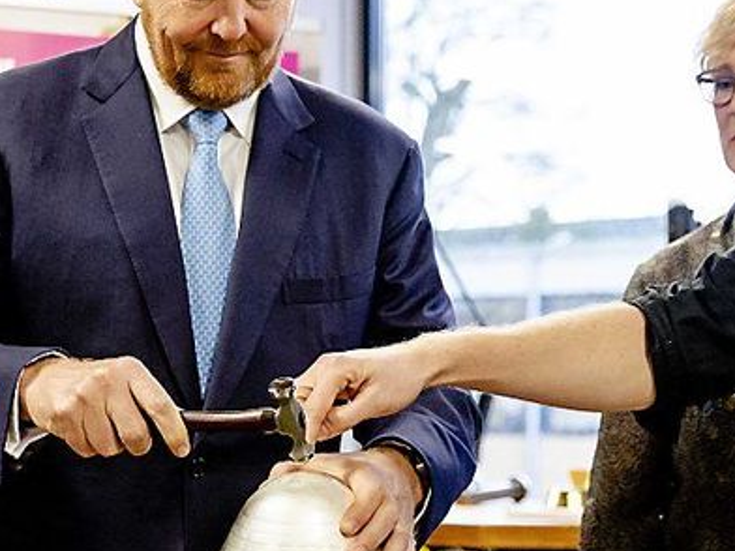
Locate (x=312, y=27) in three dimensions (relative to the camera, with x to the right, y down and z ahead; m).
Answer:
(-0.15, -0.68, 5.22)

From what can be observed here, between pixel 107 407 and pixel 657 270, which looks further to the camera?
pixel 657 270

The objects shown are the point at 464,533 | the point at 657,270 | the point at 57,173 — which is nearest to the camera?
the point at 57,173

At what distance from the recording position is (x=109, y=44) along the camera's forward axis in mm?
2128

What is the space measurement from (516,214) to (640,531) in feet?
11.0

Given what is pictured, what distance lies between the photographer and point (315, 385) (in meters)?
1.81

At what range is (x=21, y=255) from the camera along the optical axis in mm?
2004

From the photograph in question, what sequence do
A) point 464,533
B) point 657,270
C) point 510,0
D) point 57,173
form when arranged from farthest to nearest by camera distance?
point 510,0
point 464,533
point 657,270
point 57,173

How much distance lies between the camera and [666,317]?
2.12 m

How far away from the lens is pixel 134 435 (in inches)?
65.3

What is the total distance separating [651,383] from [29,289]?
2.24 ft

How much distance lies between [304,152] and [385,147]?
131 millimetres

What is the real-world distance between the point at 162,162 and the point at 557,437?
12.6 feet

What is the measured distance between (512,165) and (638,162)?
43cm

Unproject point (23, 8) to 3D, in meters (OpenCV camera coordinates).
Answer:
(-0.91, -0.71, 4.94)

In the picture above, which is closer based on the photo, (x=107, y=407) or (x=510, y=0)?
(x=107, y=407)

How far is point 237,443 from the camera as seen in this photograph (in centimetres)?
199

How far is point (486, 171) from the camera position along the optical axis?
602cm

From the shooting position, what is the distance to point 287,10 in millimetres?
2064

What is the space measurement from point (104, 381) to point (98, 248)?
1.09 ft

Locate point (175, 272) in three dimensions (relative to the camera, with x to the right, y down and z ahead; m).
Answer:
(-0.20, 0.00, 1.99)

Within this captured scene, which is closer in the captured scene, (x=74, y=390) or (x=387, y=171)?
(x=74, y=390)

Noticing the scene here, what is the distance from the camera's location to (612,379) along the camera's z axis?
6.87 feet
